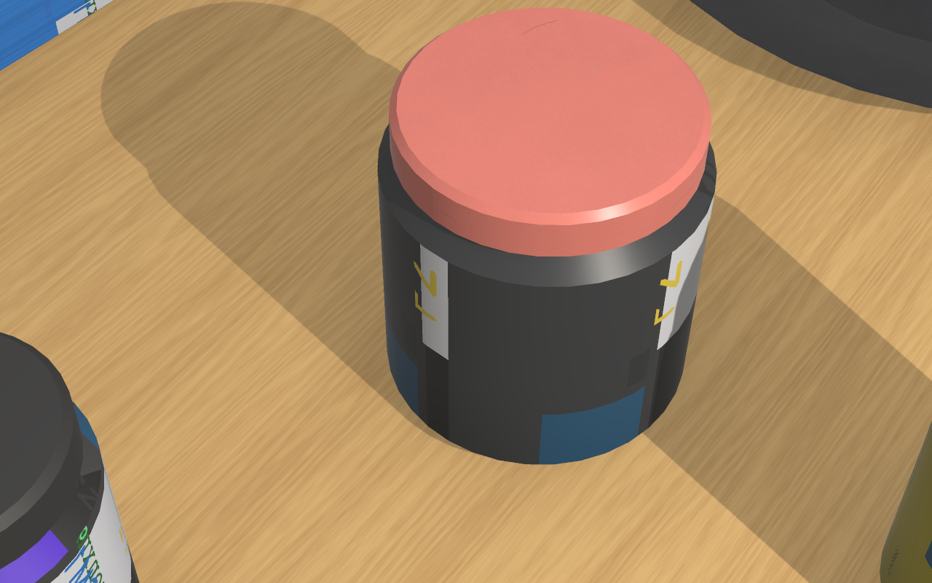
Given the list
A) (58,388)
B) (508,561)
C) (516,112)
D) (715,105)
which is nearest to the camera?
(58,388)

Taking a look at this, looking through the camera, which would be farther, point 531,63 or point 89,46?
point 89,46

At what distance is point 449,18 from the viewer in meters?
0.571

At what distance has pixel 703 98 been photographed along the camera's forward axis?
39.1 cm

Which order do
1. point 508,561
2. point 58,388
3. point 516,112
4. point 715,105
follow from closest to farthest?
point 58,388
point 516,112
point 508,561
point 715,105

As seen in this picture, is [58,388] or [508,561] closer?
[58,388]

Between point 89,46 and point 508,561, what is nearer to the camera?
point 508,561

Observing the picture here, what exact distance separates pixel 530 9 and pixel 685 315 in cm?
9.3

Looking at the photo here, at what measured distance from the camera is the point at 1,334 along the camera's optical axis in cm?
33.3

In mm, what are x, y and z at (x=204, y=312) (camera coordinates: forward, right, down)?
(475, -81, 7)

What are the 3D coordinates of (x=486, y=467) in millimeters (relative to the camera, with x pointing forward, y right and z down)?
(437, 6, 50)

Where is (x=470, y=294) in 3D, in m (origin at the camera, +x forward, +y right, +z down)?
(0.383, 0.001, 0.001)

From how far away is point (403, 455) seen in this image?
439mm

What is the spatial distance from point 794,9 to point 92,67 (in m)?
0.256

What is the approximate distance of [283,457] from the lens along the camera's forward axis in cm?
43.9

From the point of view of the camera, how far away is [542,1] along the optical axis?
1.898ft

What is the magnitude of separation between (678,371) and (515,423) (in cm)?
5.4

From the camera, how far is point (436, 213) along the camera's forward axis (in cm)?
37.6

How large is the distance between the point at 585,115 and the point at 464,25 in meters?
0.047

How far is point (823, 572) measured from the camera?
1.359 feet

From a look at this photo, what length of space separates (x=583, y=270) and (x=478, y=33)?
75 mm

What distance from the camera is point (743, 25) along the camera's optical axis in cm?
53.8

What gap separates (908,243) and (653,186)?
0.527 ft
